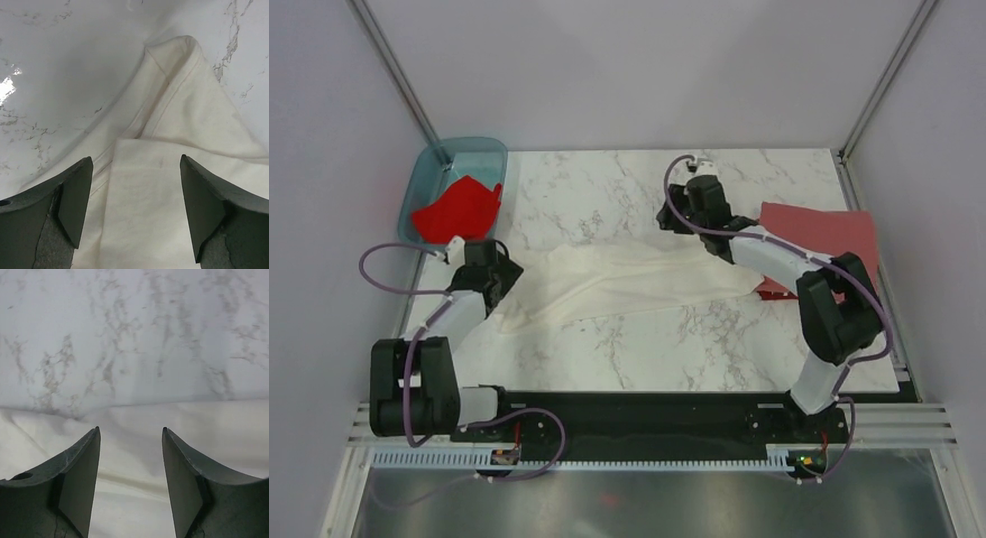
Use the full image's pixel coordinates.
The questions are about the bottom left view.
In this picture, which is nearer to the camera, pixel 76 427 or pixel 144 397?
pixel 144 397

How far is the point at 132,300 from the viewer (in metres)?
0.30

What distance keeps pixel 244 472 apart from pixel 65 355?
28.3 cm

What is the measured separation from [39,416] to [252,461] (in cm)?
28.1

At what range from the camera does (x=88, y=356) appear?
0.31 m

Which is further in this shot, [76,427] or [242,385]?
[76,427]

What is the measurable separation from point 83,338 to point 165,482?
22.7cm

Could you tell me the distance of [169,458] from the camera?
0.387ft

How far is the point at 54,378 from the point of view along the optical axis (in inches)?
13.13

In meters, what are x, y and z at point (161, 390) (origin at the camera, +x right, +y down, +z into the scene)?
(0.032, -0.015, 0.268)

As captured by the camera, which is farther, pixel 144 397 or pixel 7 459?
pixel 7 459

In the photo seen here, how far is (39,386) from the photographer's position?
34.3cm

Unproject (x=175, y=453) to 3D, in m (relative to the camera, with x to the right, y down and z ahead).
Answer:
(0.020, 0.024, 0.104)

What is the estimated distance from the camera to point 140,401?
27.7 cm

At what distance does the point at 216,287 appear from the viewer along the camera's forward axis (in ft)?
0.84

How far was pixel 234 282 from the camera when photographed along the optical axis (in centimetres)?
24.9

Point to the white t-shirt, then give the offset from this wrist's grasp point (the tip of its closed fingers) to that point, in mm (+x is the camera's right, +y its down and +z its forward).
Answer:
(224, 431), offset (100, 10, 88)
